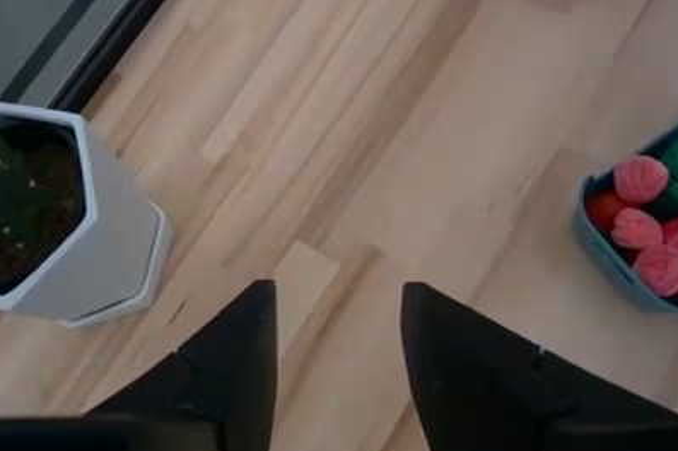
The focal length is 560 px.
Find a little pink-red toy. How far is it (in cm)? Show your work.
Pixel: (639, 173)
Endpoints: (641, 156), (641, 202)
Span in the image = 202 - 156 = 46 px
Physical span ≈ 3.0 cm
Distance = focal length * physical span / span in the image = 560 * 3.0 / 46 = 36.5 cm
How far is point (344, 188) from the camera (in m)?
0.44
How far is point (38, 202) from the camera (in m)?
0.34
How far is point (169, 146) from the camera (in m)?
0.49
